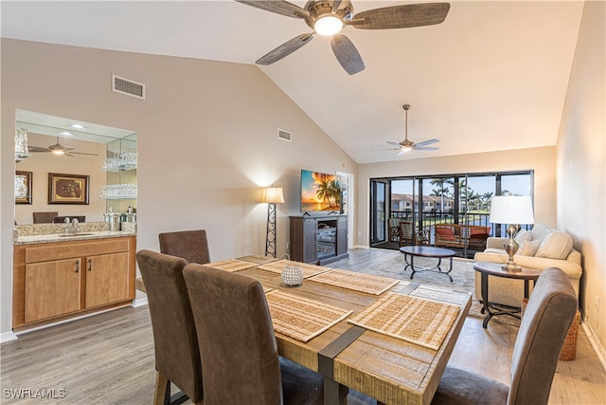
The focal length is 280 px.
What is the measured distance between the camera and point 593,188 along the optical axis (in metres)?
2.70

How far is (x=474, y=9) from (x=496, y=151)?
13.3ft

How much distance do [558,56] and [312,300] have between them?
456 centimetres

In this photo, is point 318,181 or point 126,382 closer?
point 126,382

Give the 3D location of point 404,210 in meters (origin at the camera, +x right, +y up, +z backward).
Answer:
(2.79, -0.21, -7.68)

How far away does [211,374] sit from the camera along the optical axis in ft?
3.96

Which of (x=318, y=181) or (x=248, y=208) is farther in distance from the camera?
(x=318, y=181)

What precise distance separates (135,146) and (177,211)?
0.95m

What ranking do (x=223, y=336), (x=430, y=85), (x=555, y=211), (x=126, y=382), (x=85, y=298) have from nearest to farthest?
(x=223, y=336)
(x=126, y=382)
(x=85, y=298)
(x=430, y=85)
(x=555, y=211)

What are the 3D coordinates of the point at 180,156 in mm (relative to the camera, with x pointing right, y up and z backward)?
(-1691, 640, -3863)

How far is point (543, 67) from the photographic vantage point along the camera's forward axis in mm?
3842

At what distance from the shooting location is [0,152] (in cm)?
255

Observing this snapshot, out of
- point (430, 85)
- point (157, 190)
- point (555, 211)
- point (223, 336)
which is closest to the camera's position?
point (223, 336)

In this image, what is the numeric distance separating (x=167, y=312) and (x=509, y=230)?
10.6 feet

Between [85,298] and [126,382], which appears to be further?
[85,298]

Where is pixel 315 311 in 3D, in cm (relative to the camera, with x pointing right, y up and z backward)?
(6, -54, -140)

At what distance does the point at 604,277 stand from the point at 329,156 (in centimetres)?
524

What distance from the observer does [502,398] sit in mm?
1155

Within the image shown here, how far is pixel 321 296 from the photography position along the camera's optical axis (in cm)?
163

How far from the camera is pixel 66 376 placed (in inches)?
82.1

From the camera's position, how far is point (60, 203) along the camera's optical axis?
10.9ft

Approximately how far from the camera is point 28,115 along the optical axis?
2822 mm

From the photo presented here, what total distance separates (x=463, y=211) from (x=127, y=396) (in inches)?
282
